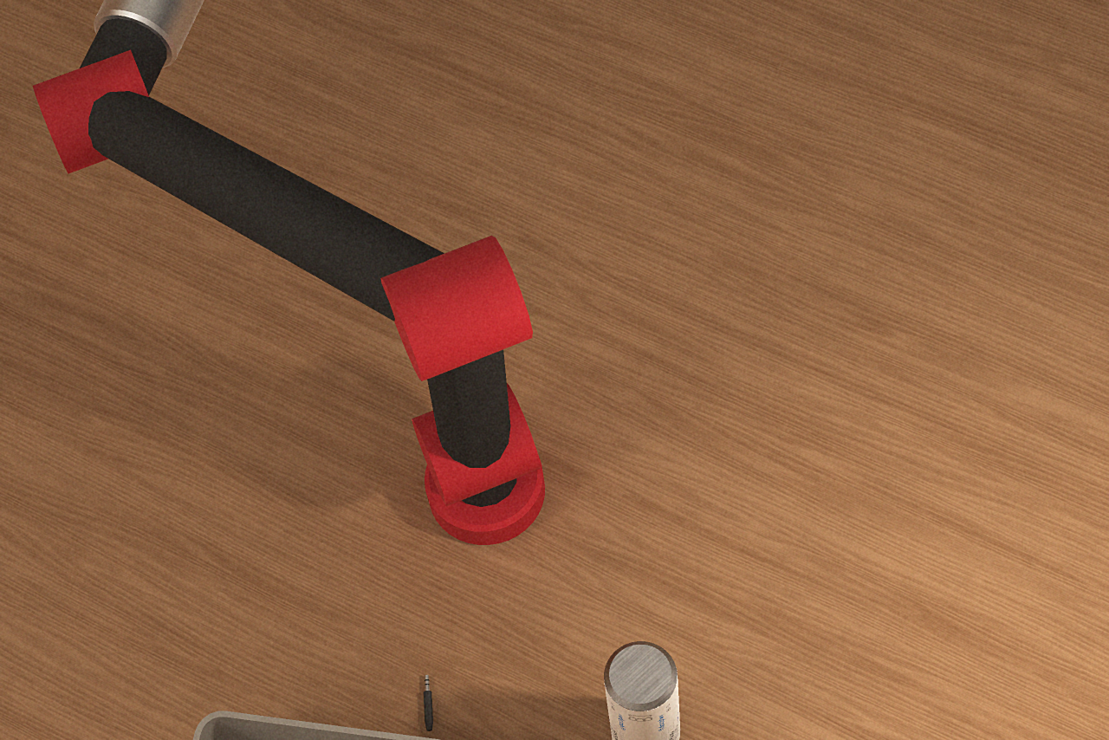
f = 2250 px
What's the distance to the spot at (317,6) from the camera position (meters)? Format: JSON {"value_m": 2.08}
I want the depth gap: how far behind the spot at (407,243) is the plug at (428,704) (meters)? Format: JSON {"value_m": 0.25}
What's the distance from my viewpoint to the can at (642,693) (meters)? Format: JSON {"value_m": 1.61}
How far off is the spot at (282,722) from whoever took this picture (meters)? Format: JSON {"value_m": 1.67}
